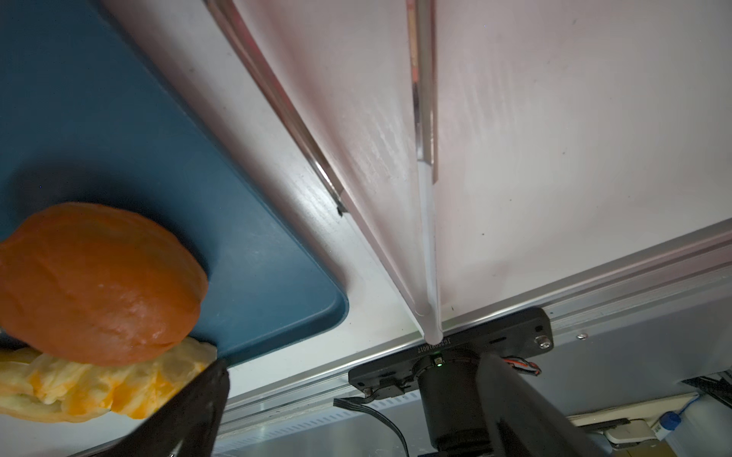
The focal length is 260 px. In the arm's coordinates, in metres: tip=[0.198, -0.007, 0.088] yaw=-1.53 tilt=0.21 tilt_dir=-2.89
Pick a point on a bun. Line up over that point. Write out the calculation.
Bun: pixel (100, 284)
Going straight down, the gripper lands at: (350, 226)
Error right in the image ~ -0.114 m
Error up in the image ~ 0.010 m, ignoring height (the point only appears below the landing spot because of the viewpoint)
Image right, in the arm's axes = (cos(yaw), sin(yaw)) = (cos(-1.53), sin(-1.53)) = (0.041, -0.999)
Image up, in the arm's axes = (-sin(yaw), cos(yaw)) = (0.999, 0.041)
Move = error right * image right + error up * image up = -0.114 * (0.041, -0.999) + 0.010 * (0.999, 0.041) = (0.005, 0.114) m
Target = tip + move = (0.198, -0.007) + (0.005, 0.114) = (0.203, 0.107) m
Length of the move = sqrt(0.005**2 + 0.114**2) = 0.114 m
Lined up before moving (within 0.02 m)? 0.114 >= 0.02, so no
